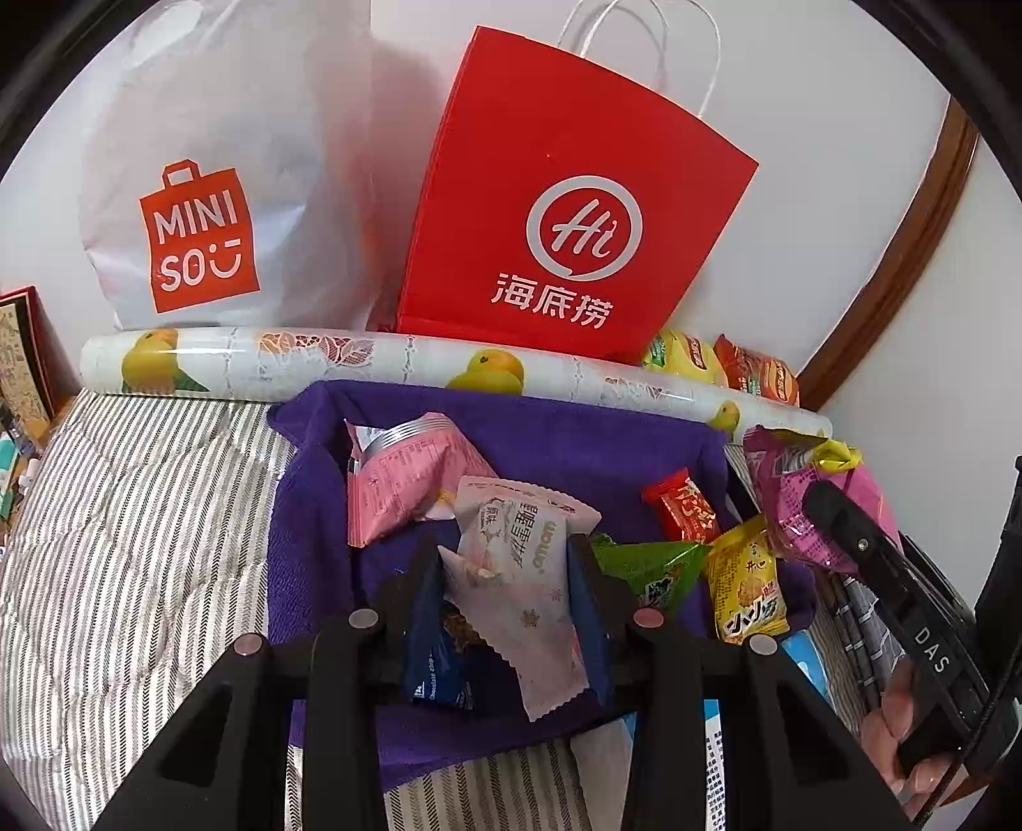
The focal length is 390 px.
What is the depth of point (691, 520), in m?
0.26
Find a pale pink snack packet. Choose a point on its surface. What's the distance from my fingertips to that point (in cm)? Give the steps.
Where the fingertips would meet: pixel (502, 542), depth ≈ 13.1 cm
Pale pink snack packet: pixel (406, 472), depth ≈ 18.9 cm
Ahead = object depth - fingertip depth = 18.9 - 13.1 = 5.8 cm
Right of the fingertips ≈ -4.7 cm
Down from the fingertips ≈ -1.9 cm
Total distance = sqrt(ahead^2 + right^2 + down^2) = sqrt(5.8^2 + (-4.7)^2 + (-1.9)^2) = 7.7 cm
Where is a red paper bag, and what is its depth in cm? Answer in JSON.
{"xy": [576, 200], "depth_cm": 22.5}
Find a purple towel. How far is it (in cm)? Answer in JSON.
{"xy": [598, 454], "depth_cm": 29.9}
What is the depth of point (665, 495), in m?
0.27
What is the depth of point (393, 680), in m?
0.06
